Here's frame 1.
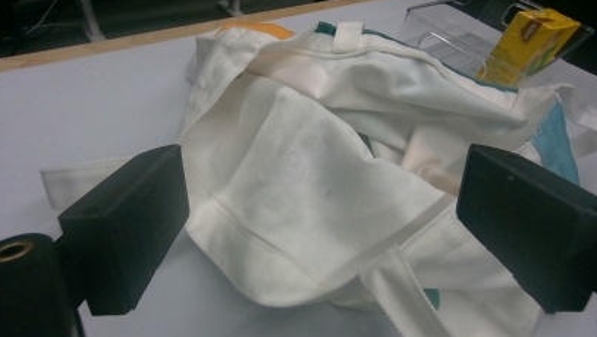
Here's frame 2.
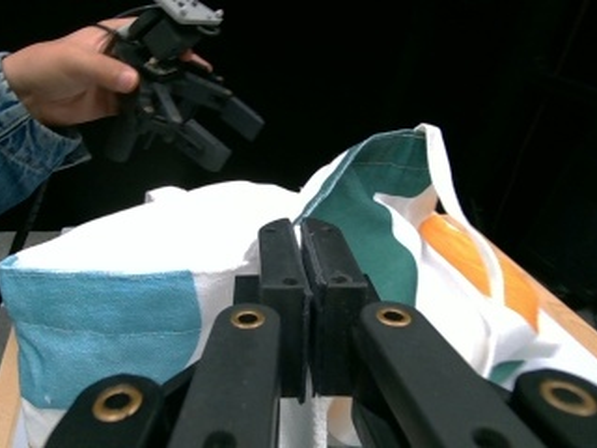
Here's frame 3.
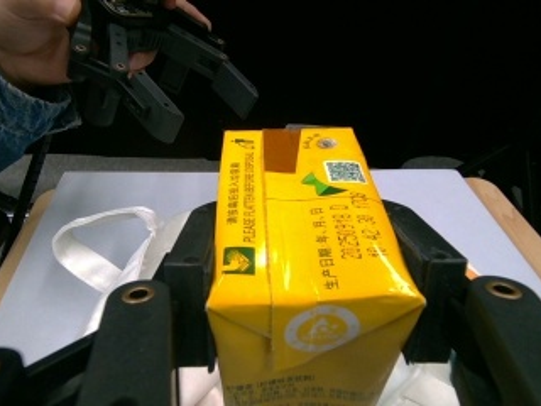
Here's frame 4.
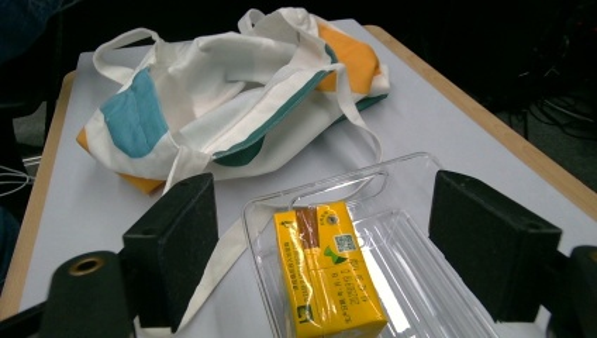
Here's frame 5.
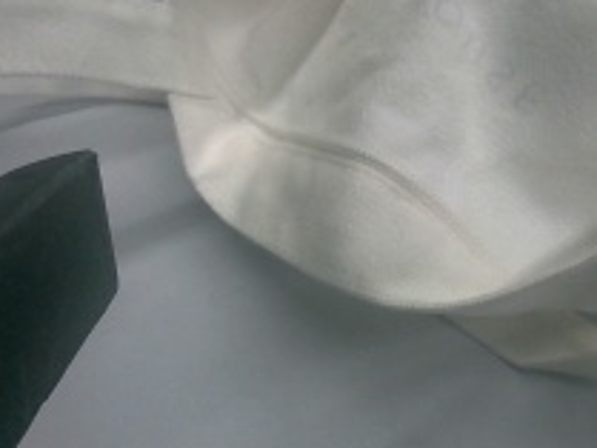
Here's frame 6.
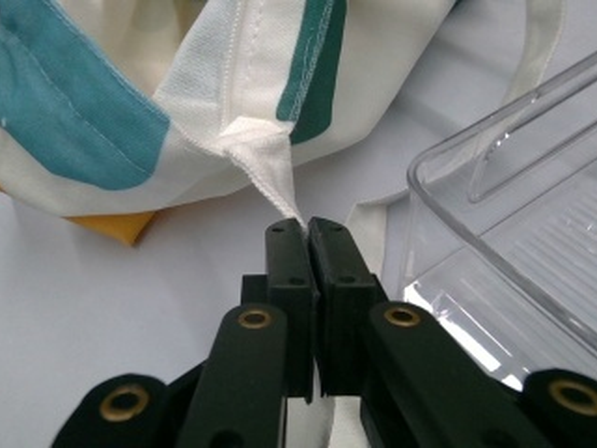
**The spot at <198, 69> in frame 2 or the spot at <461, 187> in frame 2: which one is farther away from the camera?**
The spot at <461, 187> in frame 2

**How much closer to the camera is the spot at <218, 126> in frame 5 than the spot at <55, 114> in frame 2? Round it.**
14 centimeters

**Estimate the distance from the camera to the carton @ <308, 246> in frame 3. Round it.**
7 centimeters

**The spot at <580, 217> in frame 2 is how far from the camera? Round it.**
141 centimeters

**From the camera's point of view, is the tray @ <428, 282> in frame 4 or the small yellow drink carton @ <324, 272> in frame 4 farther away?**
The tray

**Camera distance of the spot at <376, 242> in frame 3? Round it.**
7 centimeters

